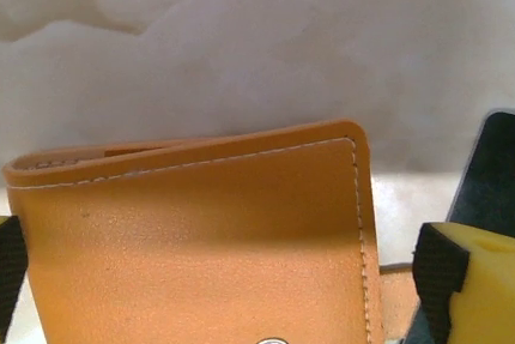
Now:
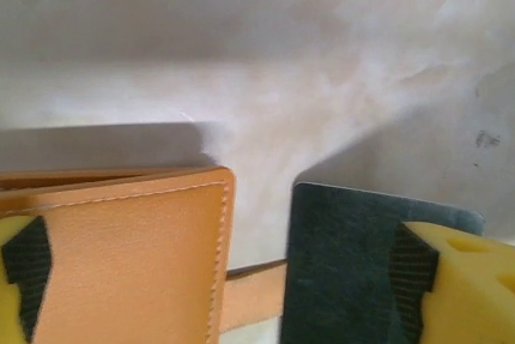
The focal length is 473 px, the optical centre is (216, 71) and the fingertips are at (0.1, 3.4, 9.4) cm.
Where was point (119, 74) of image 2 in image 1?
[62, 127]
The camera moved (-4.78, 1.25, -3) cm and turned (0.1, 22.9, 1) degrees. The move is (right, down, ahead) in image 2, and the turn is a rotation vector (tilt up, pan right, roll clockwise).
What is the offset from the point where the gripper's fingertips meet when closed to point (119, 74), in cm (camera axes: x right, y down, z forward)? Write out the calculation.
In image 1: (62, 127)
Lens distortion: small
Without the rotation = (62, 127) rotated by (-0.1, -22.9, -1) degrees = (-193, 148)
Shift in x = -193 - 119 = -312 px
Pixels from centre = -193 - 216 = -409 px
Depth = (focal length * move right - pixels from centre * move ahead) / shift = (473 * (-4.78) - (-409) * (-3)) / (-312) = (-2260.94 - 1227) / (-312) = -3487.94 / (-312) = 11.2 cm
Right of the camera = (x - centre x) * depth / focal length = (119 - 216) * 11.2 / 473 = -2.3 cm
Down from the camera = (y - centre y) * depth / focal length = (74 - 71) * 11.2 / 473 = 0.1 cm
Offset = (right, down, depth) - fingertips = (-2.3, 0.1, 11.2) - (0.1, 3.4, 9.4) = (-2.4, -3.3, 1.8) cm
If I closed now, would that point be between the fingertips? no
